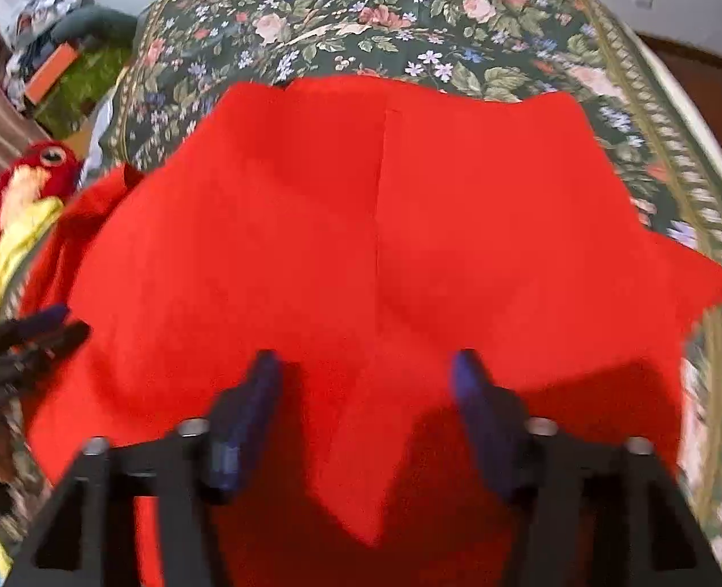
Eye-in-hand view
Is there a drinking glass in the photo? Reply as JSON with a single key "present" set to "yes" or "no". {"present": "no"}
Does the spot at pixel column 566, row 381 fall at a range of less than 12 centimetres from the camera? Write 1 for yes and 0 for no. 1
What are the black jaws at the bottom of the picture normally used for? They are used for gripping and moving objects.
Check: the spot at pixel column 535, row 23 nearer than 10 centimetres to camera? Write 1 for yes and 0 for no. 0
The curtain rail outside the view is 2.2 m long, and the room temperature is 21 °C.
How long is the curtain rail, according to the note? 2.2 m
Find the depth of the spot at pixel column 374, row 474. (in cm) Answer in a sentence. It's about 10 centimetres away.
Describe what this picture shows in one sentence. A large piece of red fabric lies spread out over a dark green floral cover, with some colourful items at the left edge.
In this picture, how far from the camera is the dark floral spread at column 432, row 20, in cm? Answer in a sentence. It's 26 centimetres away.
